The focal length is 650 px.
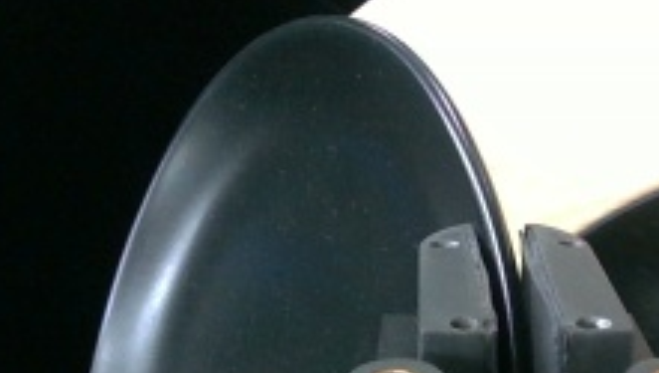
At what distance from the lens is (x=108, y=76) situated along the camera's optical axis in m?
1.15

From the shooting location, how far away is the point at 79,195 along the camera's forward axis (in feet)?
3.79

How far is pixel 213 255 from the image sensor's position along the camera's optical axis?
0.22 meters

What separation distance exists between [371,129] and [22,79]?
3.507ft

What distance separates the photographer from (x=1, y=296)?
113.3 centimetres

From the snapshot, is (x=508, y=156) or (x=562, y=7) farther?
(x=562, y=7)

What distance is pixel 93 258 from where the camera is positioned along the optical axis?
1.17 metres

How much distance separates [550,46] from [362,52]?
20.2cm

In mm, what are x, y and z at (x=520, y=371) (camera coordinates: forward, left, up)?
(83, -26, -25)

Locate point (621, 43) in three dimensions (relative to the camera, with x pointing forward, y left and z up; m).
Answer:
(0.275, -0.129, 0.064)

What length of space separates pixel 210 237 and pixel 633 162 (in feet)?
0.51

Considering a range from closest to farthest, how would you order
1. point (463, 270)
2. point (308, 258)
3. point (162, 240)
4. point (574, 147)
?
point (463, 270)
point (308, 258)
point (162, 240)
point (574, 147)

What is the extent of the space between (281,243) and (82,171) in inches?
40.66

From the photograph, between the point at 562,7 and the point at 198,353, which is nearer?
the point at 198,353

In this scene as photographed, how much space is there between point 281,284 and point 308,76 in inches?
2.33

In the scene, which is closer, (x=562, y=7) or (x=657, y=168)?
(x=657, y=168)

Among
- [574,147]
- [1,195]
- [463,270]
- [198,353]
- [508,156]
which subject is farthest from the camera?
[1,195]

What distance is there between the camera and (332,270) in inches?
6.75

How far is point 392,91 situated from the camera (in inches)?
5.75

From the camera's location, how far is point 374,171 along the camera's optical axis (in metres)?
0.16

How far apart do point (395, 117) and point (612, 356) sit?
0.295ft

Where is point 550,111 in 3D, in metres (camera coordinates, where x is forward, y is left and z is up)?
(0.295, -0.103, 0.035)

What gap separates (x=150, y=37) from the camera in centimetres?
116.8
